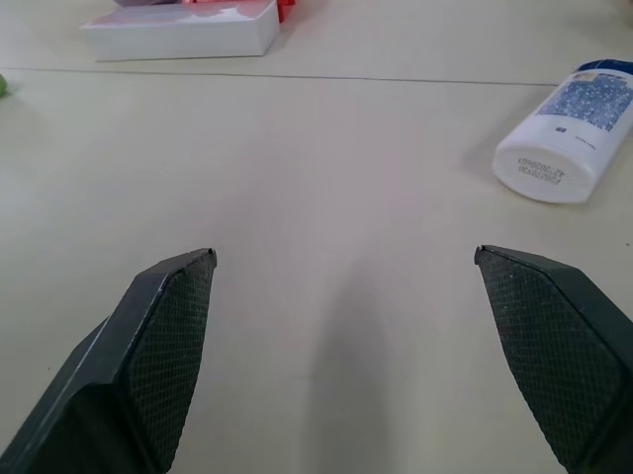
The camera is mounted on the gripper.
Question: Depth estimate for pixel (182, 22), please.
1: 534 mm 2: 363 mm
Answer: 2: 363 mm

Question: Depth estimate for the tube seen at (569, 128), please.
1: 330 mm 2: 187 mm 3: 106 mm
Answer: 2: 187 mm

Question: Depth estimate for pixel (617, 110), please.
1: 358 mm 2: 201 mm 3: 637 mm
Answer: 2: 201 mm

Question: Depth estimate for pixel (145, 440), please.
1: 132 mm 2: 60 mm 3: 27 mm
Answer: 2: 60 mm

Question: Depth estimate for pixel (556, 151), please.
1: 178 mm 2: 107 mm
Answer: 1: 178 mm

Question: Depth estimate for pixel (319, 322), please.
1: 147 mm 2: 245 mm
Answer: 1: 147 mm

